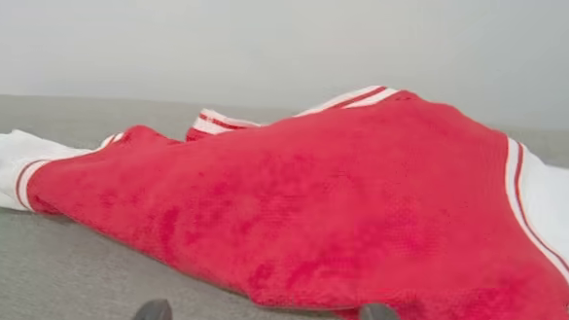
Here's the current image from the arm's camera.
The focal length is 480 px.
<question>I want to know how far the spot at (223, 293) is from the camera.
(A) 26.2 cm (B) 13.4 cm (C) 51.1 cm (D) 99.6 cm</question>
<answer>A</answer>
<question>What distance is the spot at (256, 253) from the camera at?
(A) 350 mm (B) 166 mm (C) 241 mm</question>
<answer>C</answer>
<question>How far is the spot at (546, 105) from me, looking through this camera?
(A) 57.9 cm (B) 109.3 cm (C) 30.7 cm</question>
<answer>A</answer>
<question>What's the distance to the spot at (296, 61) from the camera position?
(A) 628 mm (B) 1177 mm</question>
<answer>A</answer>
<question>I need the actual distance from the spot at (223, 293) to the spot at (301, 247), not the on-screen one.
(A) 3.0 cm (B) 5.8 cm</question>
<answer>B</answer>
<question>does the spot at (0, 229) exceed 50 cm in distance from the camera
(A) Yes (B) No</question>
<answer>B</answer>
